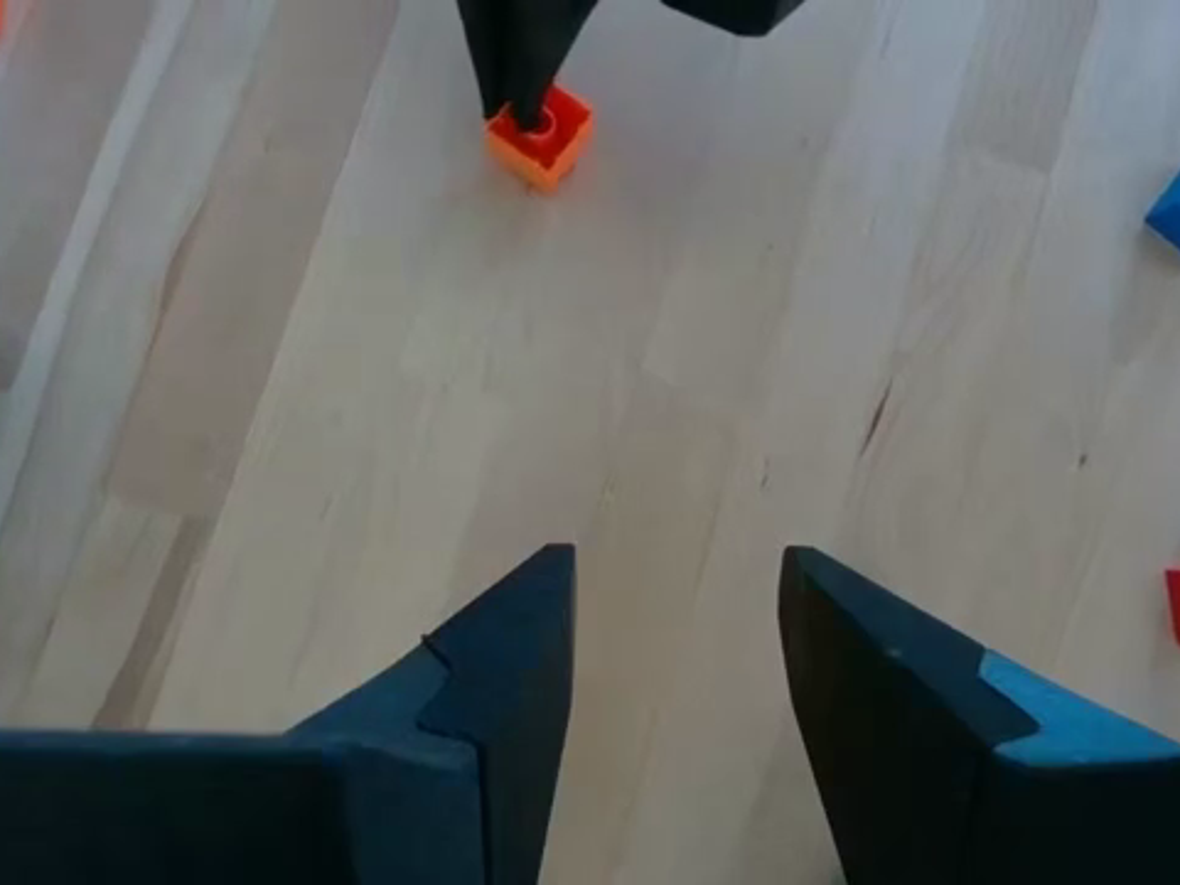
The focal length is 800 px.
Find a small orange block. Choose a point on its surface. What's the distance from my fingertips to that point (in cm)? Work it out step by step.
Where the fingertips would meet: at (678, 589), depth ≈ 11.0 cm
Small orange block: at (539, 151), depth ≈ 31.2 cm
Forward = object depth − fingertip depth = 31.2 − 11.0 = 20.2 cm
Right of the fingertips ≈ -3.6 cm
Down from the fingertips ≈ -13.7 cm
Total distance = √(forward² + right² + down²) = √(20.2² + (-3.6)² + (-13.7)²) = 24.7 cm
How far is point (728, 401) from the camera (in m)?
0.326
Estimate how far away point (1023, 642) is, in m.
0.326
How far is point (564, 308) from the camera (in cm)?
32.6
